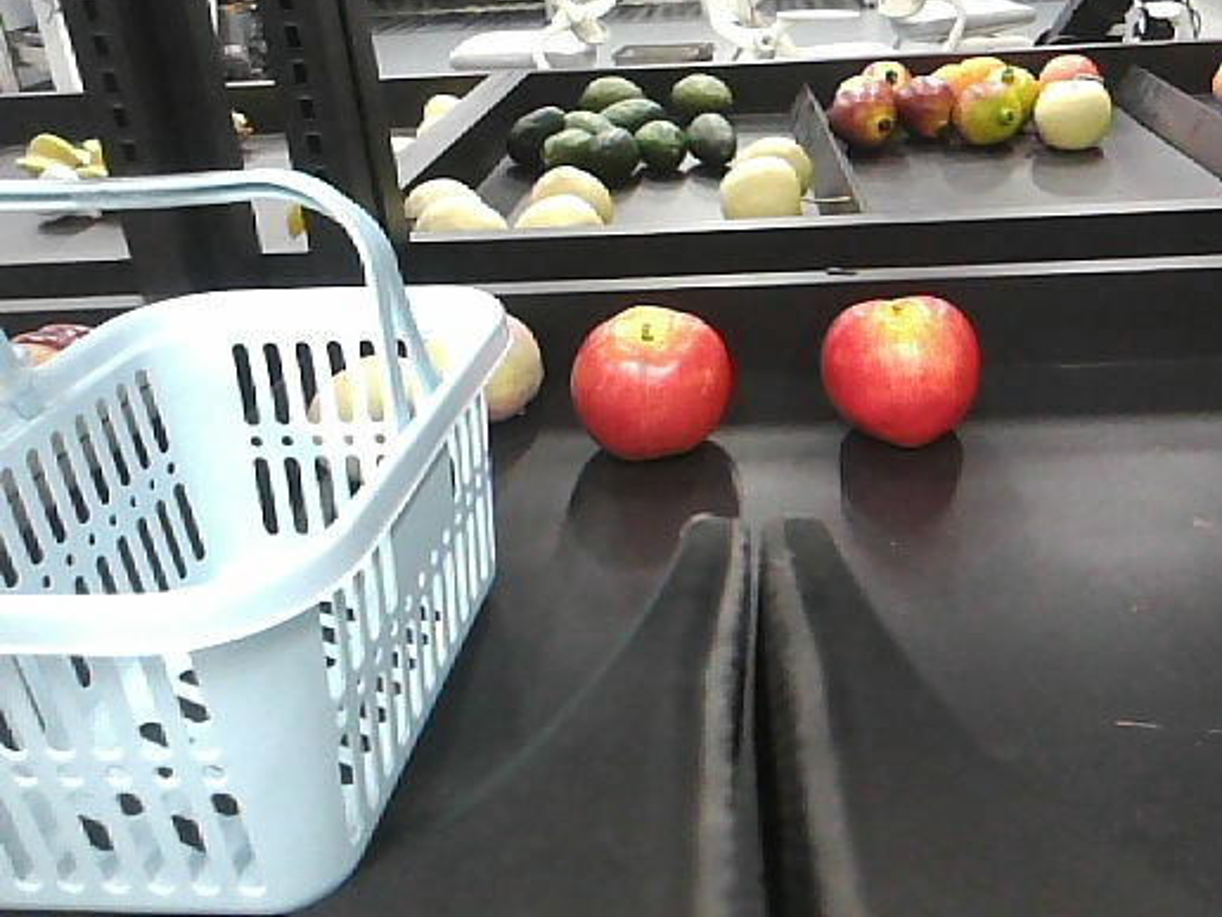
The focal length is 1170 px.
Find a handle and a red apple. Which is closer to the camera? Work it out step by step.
Handle: at (370, 242), depth ≈ 42.7 cm
Red apple: at (650, 382), depth ≈ 68.0 cm
Compare the depths: 42.7 < 68.0
Closer: handle
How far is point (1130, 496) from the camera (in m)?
0.651
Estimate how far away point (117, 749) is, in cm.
38.3
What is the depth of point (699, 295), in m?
0.803
